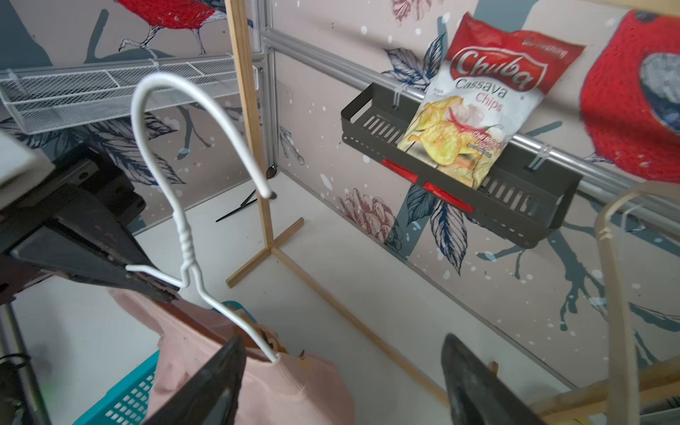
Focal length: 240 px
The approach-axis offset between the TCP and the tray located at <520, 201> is 32cm.
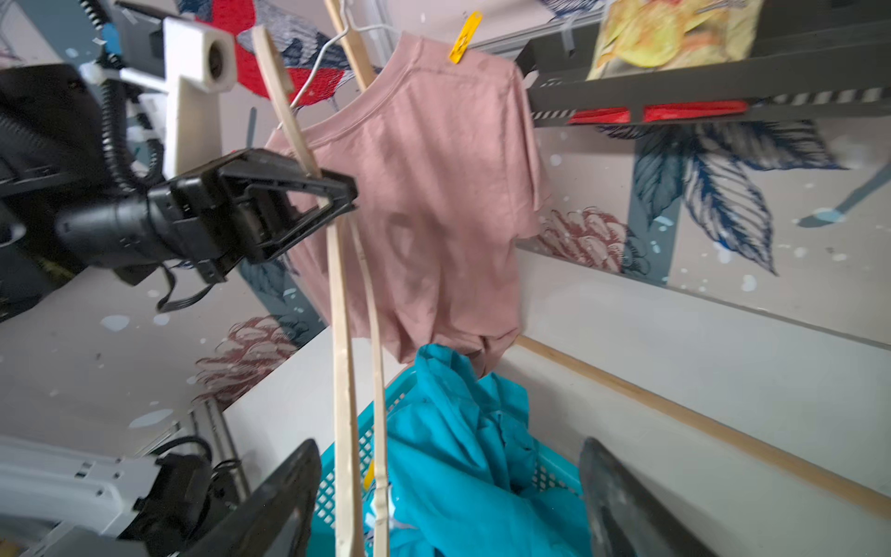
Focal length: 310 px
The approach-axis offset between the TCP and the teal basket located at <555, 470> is 15cm.
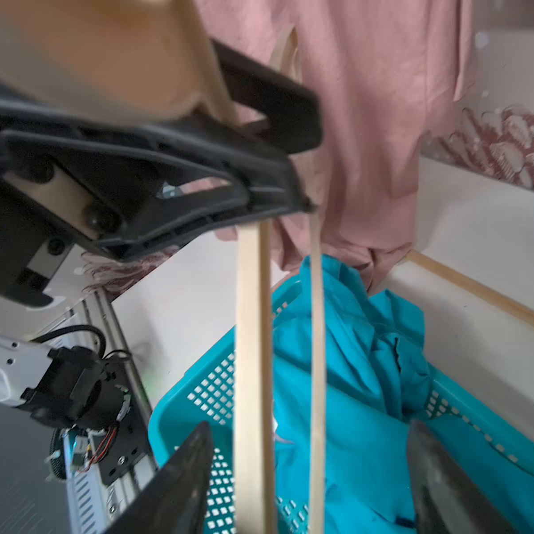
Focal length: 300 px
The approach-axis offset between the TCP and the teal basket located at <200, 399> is 21cm.
